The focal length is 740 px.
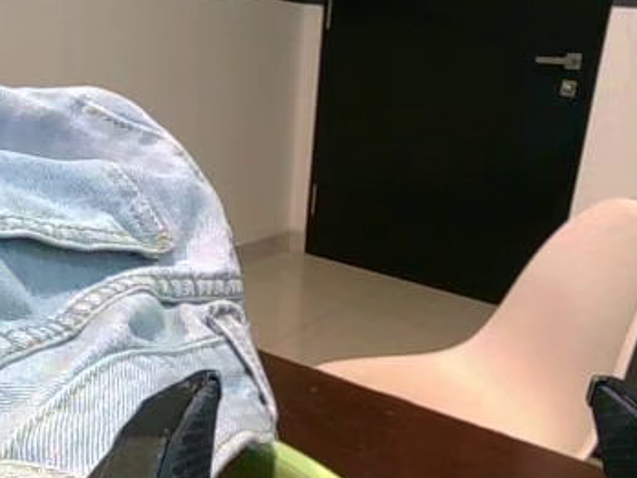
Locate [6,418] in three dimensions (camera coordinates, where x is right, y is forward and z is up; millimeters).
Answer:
(-77, 183, -45)

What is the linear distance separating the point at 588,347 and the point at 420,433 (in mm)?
525

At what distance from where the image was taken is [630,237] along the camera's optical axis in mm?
978

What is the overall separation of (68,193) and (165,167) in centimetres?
4.3

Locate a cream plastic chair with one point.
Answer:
[535, 330]

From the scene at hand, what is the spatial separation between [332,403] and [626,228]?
25.03 inches

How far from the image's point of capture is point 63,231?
24.5cm

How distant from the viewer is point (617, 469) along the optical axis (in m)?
0.100

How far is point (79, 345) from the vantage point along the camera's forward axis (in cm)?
21.5

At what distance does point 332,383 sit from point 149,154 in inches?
11.54

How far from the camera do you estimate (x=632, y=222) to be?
38.95 inches

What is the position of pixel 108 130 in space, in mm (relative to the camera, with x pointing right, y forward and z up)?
(-83, 301, 43)

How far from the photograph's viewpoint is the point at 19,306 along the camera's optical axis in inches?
8.57

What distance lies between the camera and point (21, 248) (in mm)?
233

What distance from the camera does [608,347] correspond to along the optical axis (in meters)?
0.911
